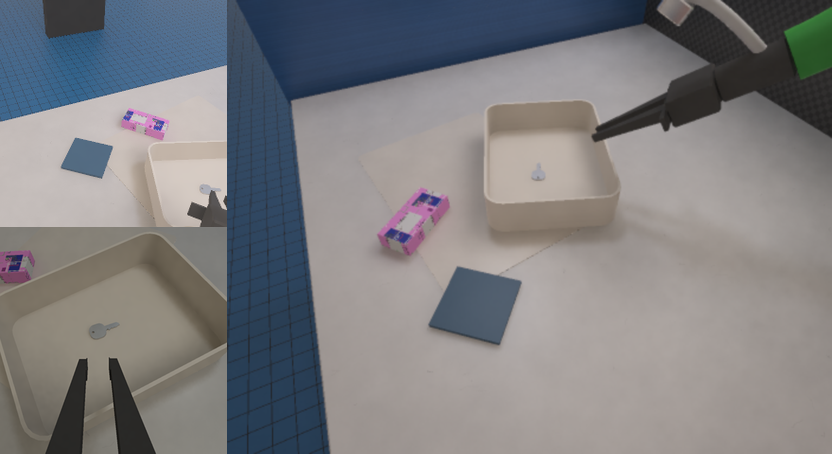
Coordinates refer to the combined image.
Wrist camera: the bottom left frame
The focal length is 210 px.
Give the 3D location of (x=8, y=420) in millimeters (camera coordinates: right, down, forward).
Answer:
(-134, 102, 262)

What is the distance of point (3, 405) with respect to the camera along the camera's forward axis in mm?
270

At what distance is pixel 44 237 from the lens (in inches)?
16.36

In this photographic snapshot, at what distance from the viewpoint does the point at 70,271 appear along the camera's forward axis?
30.4cm

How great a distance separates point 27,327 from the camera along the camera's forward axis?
31.8 centimetres

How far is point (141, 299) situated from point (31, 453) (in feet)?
0.851

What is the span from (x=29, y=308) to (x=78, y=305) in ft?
0.249

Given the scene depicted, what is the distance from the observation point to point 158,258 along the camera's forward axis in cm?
34.4

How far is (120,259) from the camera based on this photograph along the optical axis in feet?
1.101

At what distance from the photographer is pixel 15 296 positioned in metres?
0.289

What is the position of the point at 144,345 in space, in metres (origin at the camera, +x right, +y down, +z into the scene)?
(0.043, 0.006, 0.298)

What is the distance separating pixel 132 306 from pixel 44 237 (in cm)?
24.4

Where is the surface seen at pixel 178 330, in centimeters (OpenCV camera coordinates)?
(9.2, -1.4, 30.7)

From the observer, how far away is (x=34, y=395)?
271mm

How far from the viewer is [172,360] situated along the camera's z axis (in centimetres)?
28.7
